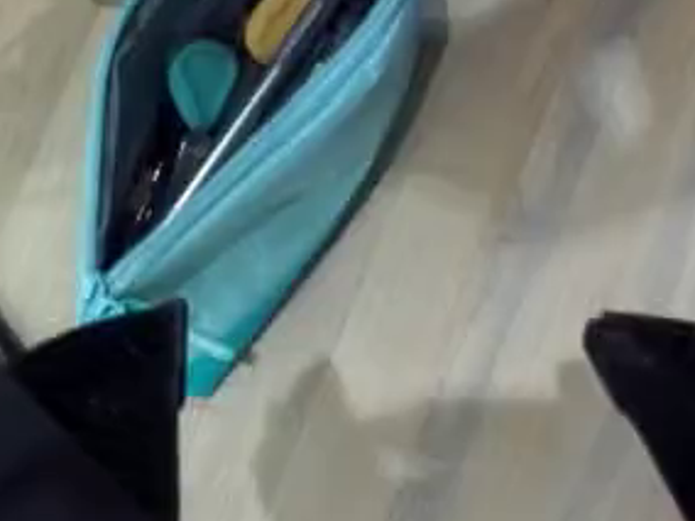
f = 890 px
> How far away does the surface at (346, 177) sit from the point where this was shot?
That's 14.8 inches.
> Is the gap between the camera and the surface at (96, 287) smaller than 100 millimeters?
nope
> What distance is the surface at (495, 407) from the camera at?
Depth: 15.2 inches.
